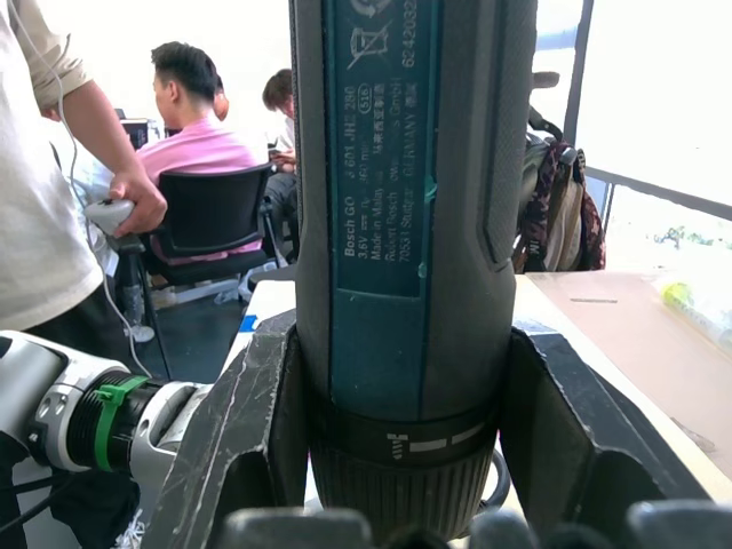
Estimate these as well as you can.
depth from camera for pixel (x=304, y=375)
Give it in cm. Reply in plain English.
The distance between the lens and pixel (x=304, y=375) is 7.7 cm.
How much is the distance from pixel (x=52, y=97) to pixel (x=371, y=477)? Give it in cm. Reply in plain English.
A string stretched from pixel (x=52, y=97) to pixel (x=371, y=477) would measure 80.9 cm.
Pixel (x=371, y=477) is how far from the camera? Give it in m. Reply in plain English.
Along the camera's viewing axis, pixel (x=371, y=477) is 0.076 m out.
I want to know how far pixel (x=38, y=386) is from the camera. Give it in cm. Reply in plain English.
Along the camera's viewing axis, pixel (x=38, y=386) is 25.8 cm out.
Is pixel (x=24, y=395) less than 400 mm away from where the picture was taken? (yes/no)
yes
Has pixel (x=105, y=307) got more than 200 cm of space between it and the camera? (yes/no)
no
